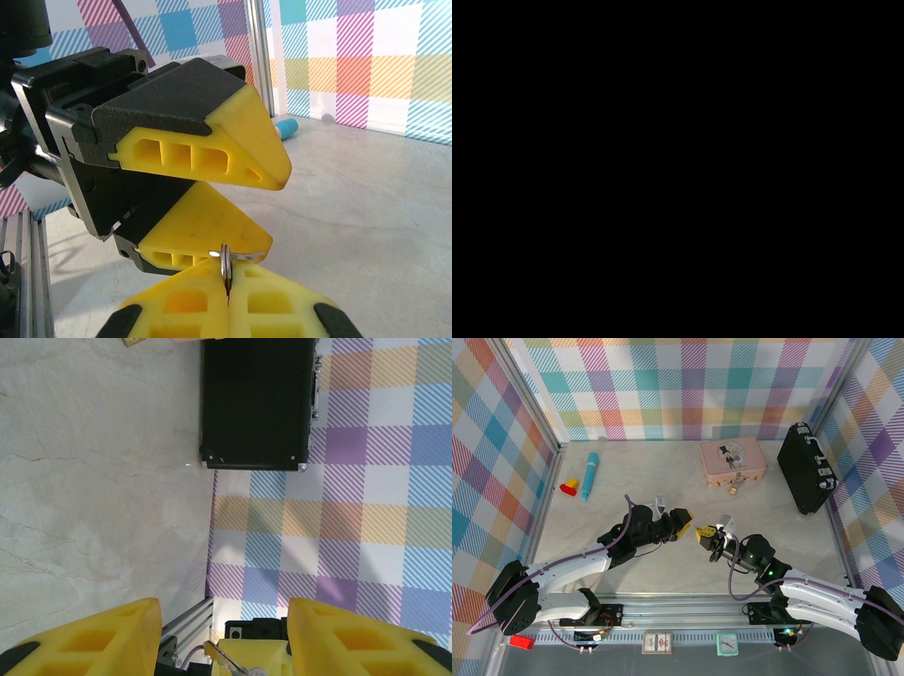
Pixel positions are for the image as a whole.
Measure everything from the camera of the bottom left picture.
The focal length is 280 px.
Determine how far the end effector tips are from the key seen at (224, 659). approximately 4.2 cm
